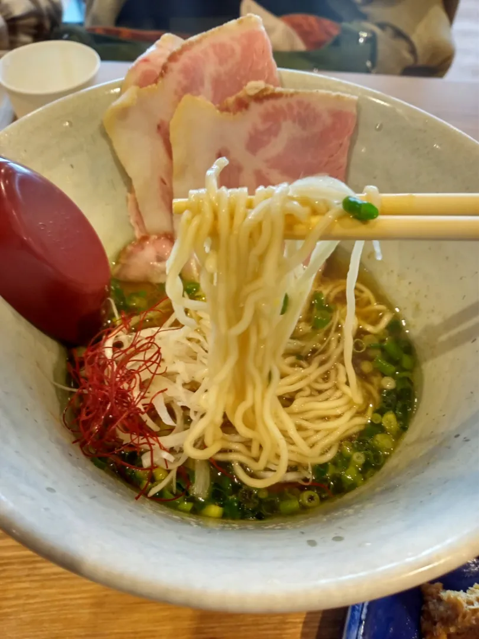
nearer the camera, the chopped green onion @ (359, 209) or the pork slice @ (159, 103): the chopped green onion
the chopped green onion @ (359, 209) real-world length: 1.2 cm
